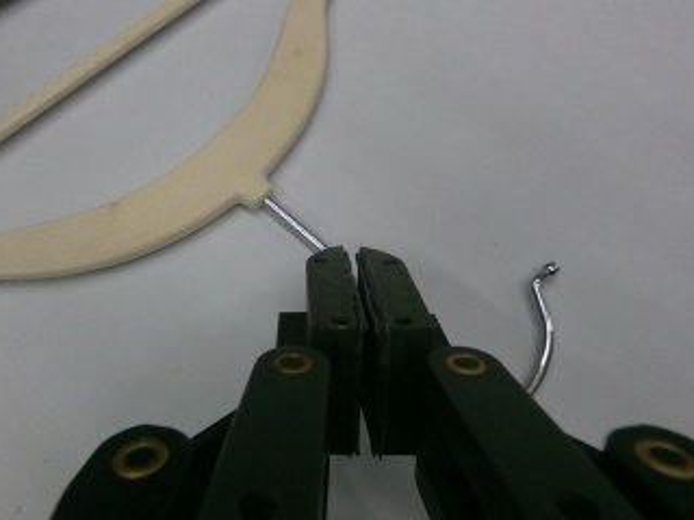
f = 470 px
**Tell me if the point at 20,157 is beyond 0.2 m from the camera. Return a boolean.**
false

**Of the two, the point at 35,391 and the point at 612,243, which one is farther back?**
the point at 612,243

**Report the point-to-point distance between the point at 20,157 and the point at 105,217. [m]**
0.035 m

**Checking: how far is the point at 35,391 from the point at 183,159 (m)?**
0.068 m

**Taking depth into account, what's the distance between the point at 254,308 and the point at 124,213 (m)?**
0.044 m

